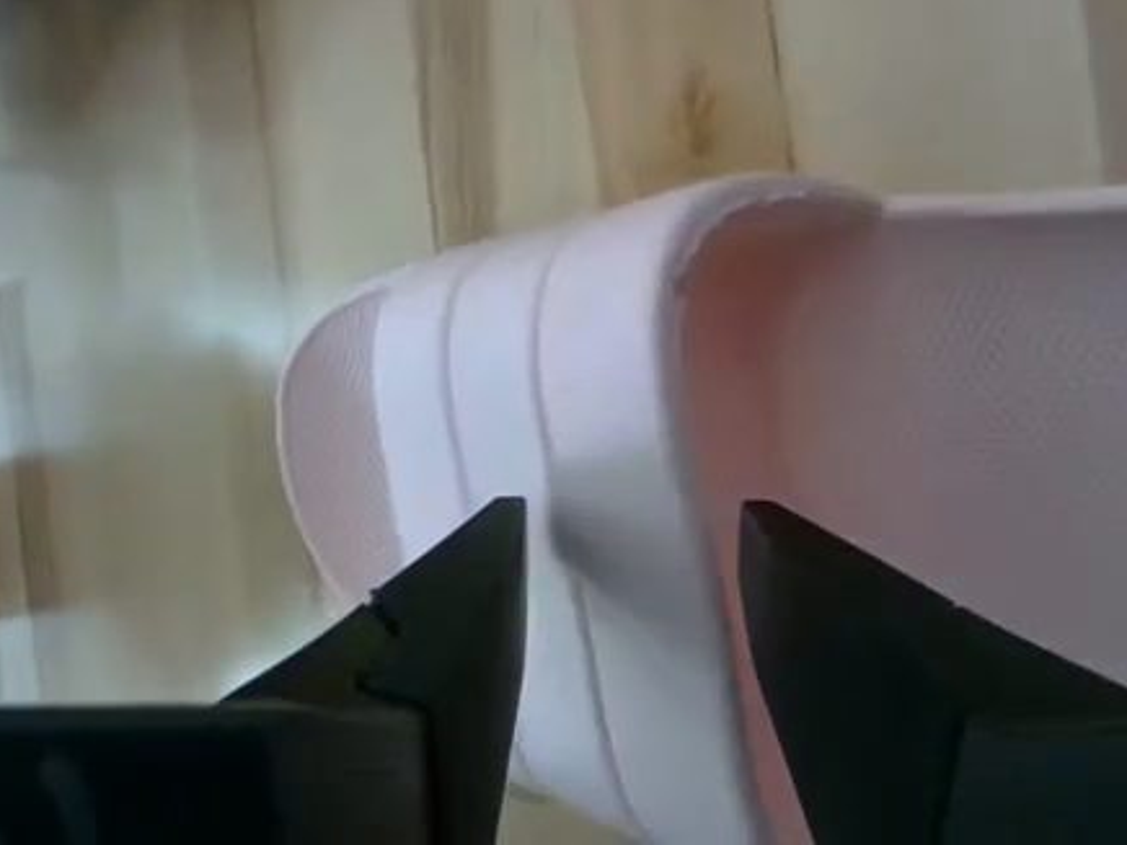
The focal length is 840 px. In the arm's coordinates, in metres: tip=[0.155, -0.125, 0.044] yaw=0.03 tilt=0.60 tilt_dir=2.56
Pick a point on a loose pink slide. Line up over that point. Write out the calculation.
Loose pink slide: pixel (887, 406)
Going straight down, the gripper lands at: (642, 531)
Offset right in the picture: about 0.023 m
Offset up in the picture: about 0.015 m
Picture right, in the arm's axes = (cos(yaw), sin(yaw)) = (cos(0.03), sin(0.03)) = (1.000, 0.030)
Picture up, in the arm's axes = (-sin(yaw), cos(yaw)) = (-0.030, 1.000)
Move = offset right * picture right + offset up * picture up = 0.023 * (1.000, 0.030) + 0.015 * (-0.030, 1.000) = (0.023, 0.016) m
Target = tip + move = (0.155, -0.125) + (0.023, 0.016) = (0.178, -0.109) m
Distance to move = sqrt(0.023^2 + 0.016^2) = 0.028 m
Already lined up (within 0.02 m)? 0.028 >= 0.02, so no
